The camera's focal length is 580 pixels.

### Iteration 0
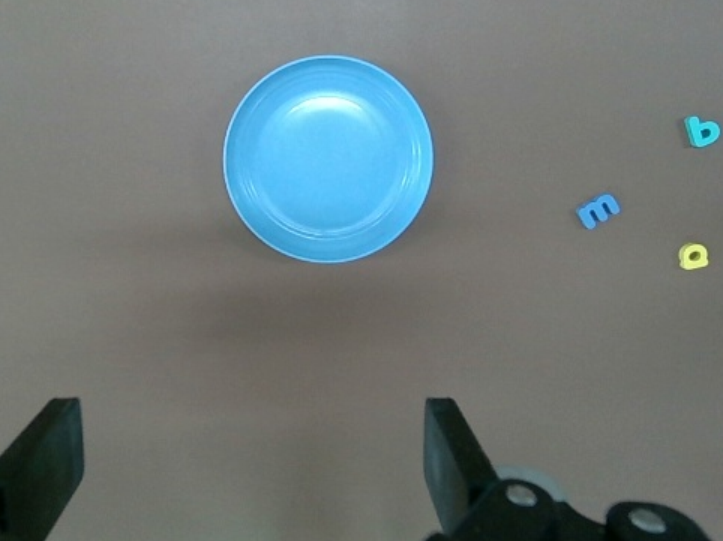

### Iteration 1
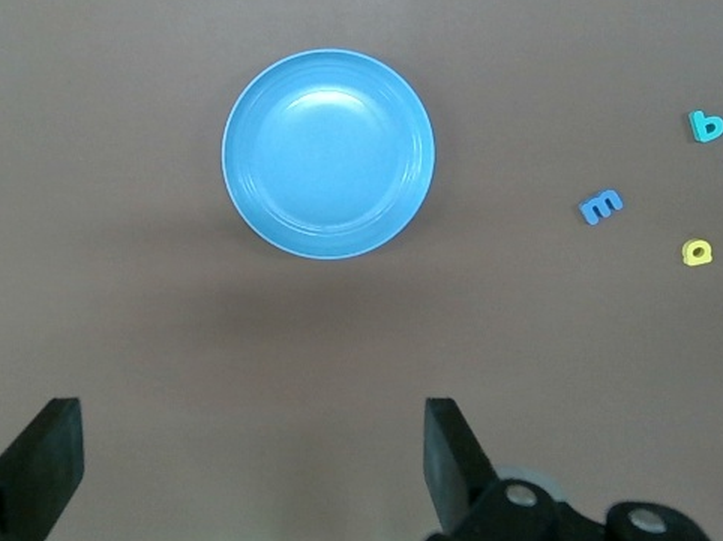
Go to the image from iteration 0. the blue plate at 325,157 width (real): 197 mm
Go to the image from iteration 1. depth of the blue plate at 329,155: 558 mm
